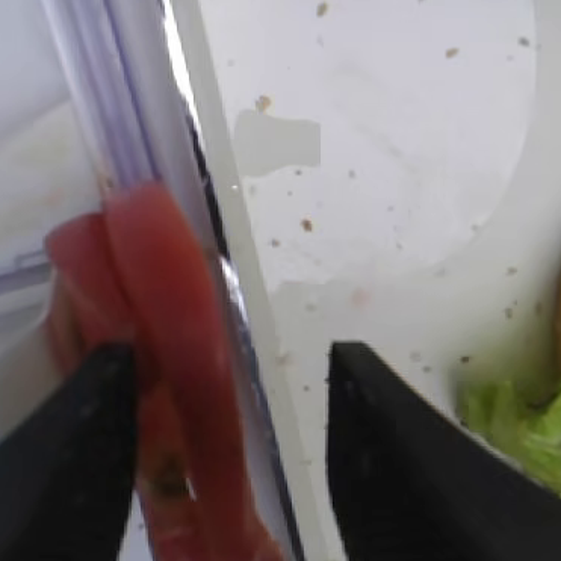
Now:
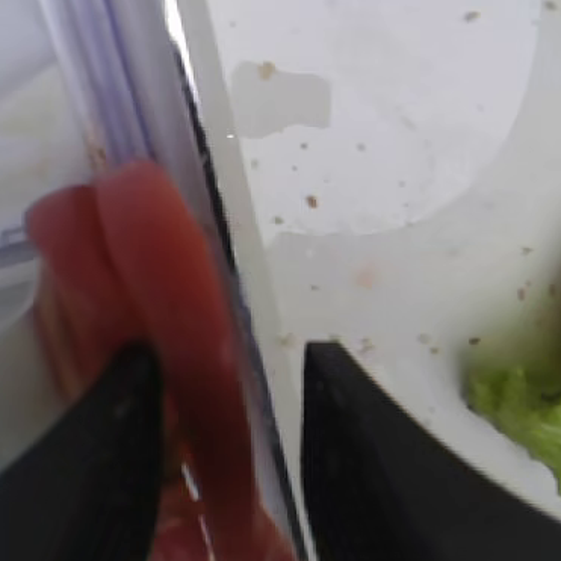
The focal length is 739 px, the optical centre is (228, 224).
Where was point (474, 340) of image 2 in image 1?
[465, 359]
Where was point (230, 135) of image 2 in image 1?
[230, 163]
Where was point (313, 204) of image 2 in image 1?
[308, 228]
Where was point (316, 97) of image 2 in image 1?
[310, 128]
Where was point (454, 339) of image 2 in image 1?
[446, 358]
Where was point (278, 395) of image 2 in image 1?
[276, 410]
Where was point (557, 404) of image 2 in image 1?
[543, 413]
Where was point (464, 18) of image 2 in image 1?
[447, 56]
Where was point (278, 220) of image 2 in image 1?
[275, 242]
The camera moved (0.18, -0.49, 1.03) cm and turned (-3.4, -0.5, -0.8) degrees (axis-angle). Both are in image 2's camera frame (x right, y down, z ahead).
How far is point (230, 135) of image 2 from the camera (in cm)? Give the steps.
Match in image 1: (230, 163)
Lens distortion: small
Corrected for the turn = (230, 163) rotated by (3.4, 0.5, 0.8) degrees = (238, 119)
Disparity in y = 119 - 135 = -16 px
Pixels from centre = 119 - 224 = -105 px
Depth = (focal length * move down - pixels from centre * move ahead) / disparity = (739 * (-0.49) - (-105) * 1.03) / (-16) = (-362.11 - (-108.15)) / (-16) = -253.96 / (-16) = 15.9 cm
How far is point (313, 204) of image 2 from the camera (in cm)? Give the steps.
Match in image 1: (308, 228)
Lens distortion: small
Corrected for the turn = (308, 228) rotated by (3.4, 0.5, 0.8) degrees = (315, 185)
Disparity in y = 185 - 204 = -19 px
Pixels from centre = 185 - 224 = -39 px
Depth = (focal length * move down - pixels from centre * move ahead) / disparity = (739 * (-0.49) - (-39) * 1.03) / (-19) = (-362.11 - (-40.17)) / (-19) = -321.94 / (-19) = 16.9 cm
